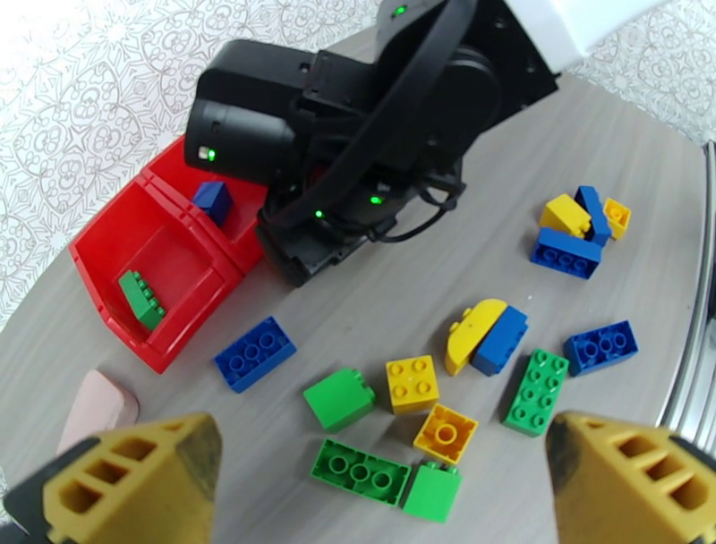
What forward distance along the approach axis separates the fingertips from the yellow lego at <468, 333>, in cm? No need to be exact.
15cm or so.
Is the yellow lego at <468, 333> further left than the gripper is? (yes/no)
no
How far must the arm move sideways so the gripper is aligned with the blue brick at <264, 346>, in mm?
For the blue brick at <264, 346>: 91mm left.
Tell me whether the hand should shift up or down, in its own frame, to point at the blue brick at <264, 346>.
You'd move down.
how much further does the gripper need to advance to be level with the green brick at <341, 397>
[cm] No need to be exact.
The green brick at <341, 397>: 12cm.
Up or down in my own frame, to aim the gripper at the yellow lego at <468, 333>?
It's down.
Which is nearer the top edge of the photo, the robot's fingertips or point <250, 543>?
The robot's fingertips are nearer the top of the photo than point <250, 543>.
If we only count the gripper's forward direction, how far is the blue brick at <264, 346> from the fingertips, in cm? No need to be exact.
Around 17cm forward.
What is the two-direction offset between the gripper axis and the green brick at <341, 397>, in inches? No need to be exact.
Go 1in left and 5in down.
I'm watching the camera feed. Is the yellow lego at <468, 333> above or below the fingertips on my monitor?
In the photo, the yellow lego at <468, 333> is above the fingertips.
